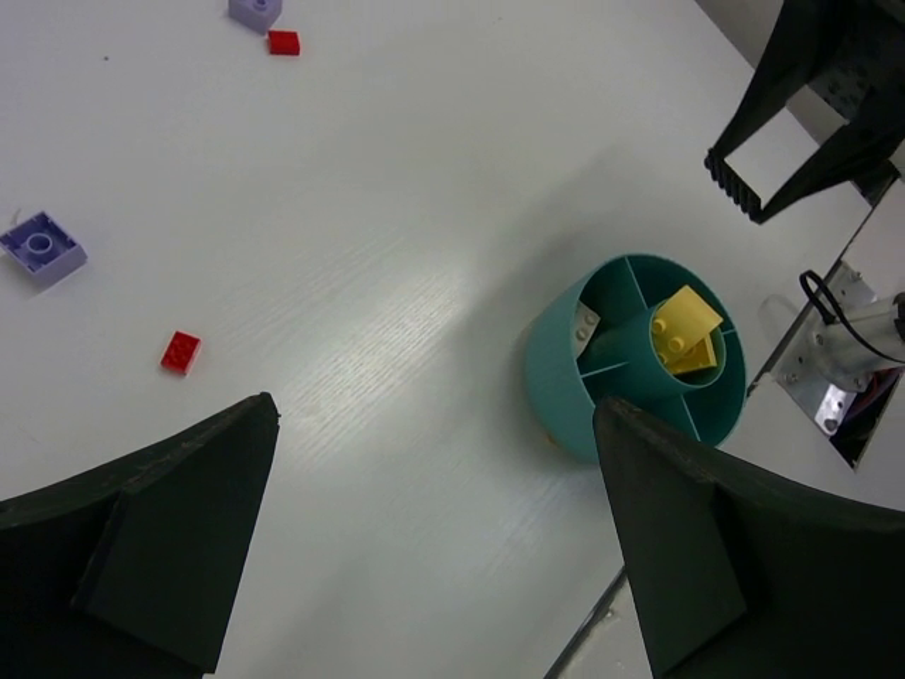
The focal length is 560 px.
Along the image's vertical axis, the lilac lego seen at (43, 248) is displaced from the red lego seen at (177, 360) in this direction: up.
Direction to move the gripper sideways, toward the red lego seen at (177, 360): left.
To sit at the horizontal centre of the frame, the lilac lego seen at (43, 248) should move right.
